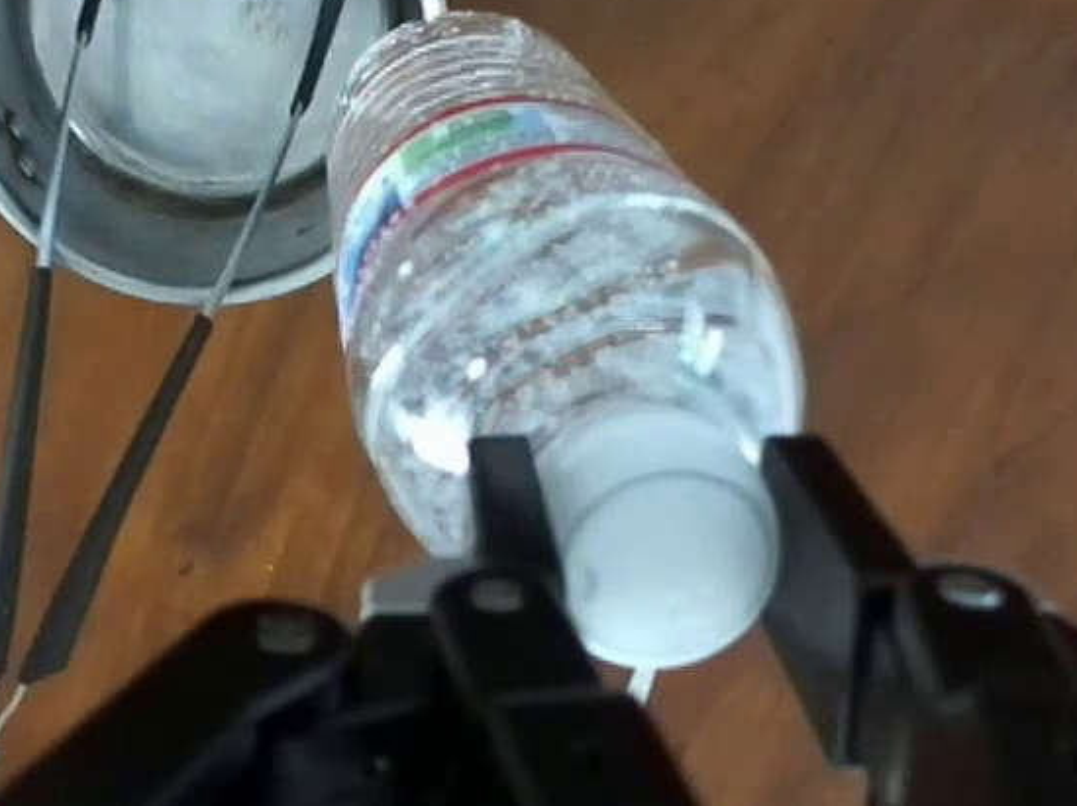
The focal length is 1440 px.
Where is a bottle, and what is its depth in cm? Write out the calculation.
Pixel: (562, 301)
Opposite edges: (392, 502), (703, 195)
Size in pixels = sqrt((703 - 392)**2 + (502 - 195)**2) = 437 px
Physical size ~ 5.8 cm
Distance = focal length * physical size / size in pixels = 1440 * 5.8 / 437 = 19.1 cm
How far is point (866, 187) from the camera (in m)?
0.543
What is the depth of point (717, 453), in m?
0.163
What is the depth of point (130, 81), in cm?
50.5
